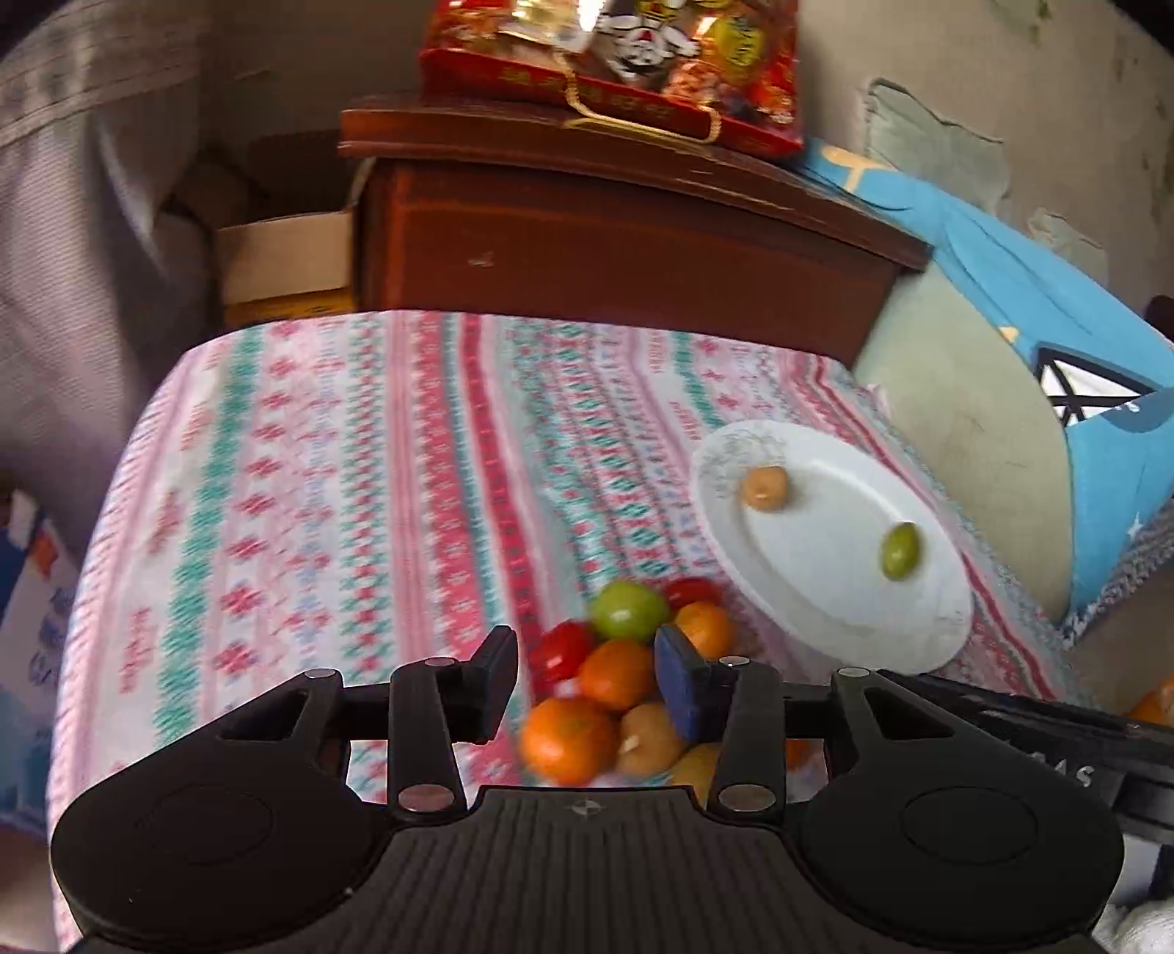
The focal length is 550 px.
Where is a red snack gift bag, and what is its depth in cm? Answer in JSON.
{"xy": [706, 71], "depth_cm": 40.7}
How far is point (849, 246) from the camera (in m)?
0.388
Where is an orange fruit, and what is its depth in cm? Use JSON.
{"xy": [569, 740], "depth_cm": 17.3}
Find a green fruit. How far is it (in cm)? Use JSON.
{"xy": [625, 610], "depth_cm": 21.9}
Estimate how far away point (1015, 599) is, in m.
0.313
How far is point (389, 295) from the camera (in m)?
0.326
